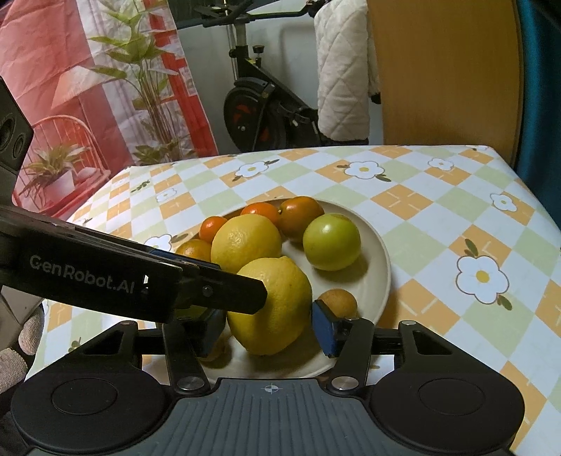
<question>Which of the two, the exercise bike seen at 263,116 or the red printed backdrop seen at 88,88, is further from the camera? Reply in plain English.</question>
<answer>Of the exercise bike seen at 263,116 and the red printed backdrop seen at 88,88, the one sitting further away is the exercise bike.</answer>
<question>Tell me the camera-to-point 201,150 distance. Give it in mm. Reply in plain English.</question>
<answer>Point 201,150 is at a depth of 1154 millimetres.</answer>
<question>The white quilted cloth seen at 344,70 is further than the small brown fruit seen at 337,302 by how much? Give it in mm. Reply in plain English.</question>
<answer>Relative to the camera, the white quilted cloth seen at 344,70 is deeper than the small brown fruit seen at 337,302 by 424 millimetres.</answer>
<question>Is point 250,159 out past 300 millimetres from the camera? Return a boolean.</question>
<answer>True</answer>
